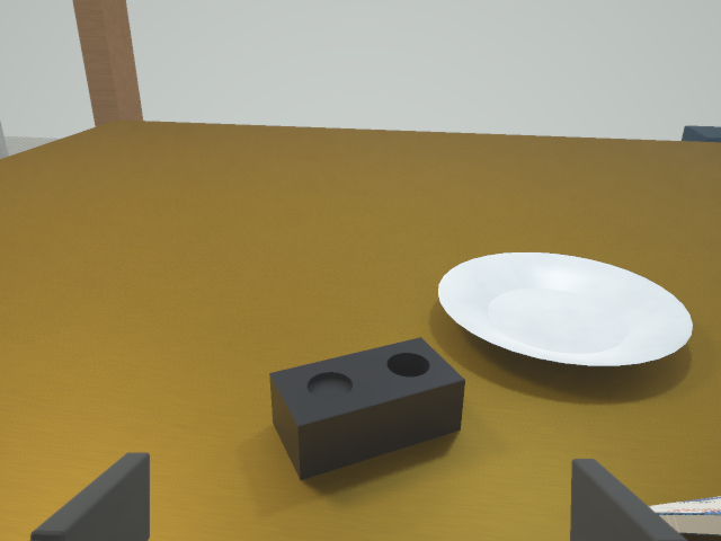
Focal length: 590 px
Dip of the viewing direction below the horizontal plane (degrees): 25 degrees
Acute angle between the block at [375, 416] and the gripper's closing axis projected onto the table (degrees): 25 degrees
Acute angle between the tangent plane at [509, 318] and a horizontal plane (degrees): 0 degrees
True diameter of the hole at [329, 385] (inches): 0.9 inches
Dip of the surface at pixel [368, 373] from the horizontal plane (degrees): 0 degrees
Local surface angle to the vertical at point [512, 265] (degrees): 66 degrees
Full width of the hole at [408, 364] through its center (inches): 0.9 inches
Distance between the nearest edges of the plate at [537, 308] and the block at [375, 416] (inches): 1.8 inches
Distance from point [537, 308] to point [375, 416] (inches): 7.8 inches
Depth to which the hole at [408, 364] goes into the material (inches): 0.5 inches
